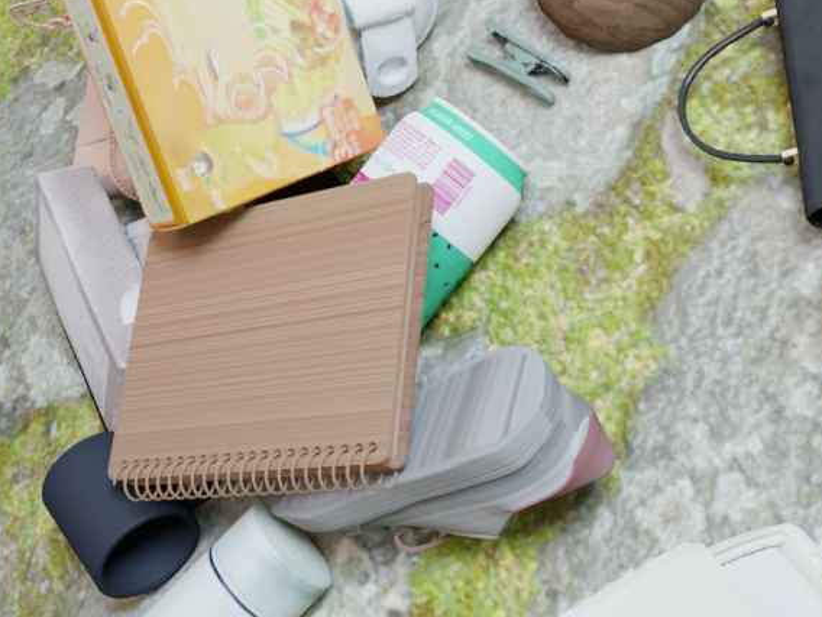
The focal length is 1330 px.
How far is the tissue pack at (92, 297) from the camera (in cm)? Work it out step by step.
Edge pixels: (92, 168), (102, 421)
Actual size across the view ≈ 17.1 cm
Size in the image = sqrt((102 - 92)^2 + (421 - 168)^2) = 253 px
Distance = focal length * actual size / size in the image = 1330 * 17.1 / 253 = 89.9 cm
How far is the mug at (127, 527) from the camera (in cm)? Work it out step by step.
Edge pixels: (59, 456), (176, 573)
Actual size across the view ≈ 10.5 cm
Size in the image = sqrt((176 - 59)^2 + (573 - 456)^2) = 165 px
Distance = focal length * actual size / size in the image = 1330 * 10.5 / 165 = 84.6 cm
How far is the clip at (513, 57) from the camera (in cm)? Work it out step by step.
Edge pixels: (471, 45), (553, 104)
Actual size across the view ≈ 6.4 cm
Size in the image = sqrt((553 - 471)^2 + (104 - 45)^2) = 101 px
Distance = focal length * actual size / size in the image = 1330 * 6.4 / 101 = 84.3 cm
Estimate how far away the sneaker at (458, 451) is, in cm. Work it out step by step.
Edge pixels: (310, 532), (568, 388)
Actual size across the view ≈ 16.3 cm
Size in the image = sqrt((568 - 310)^2 + (532 - 388)^2) = 295 px
Distance = focal length * actual size / size in the image = 1330 * 16.3 / 295 = 73.5 cm
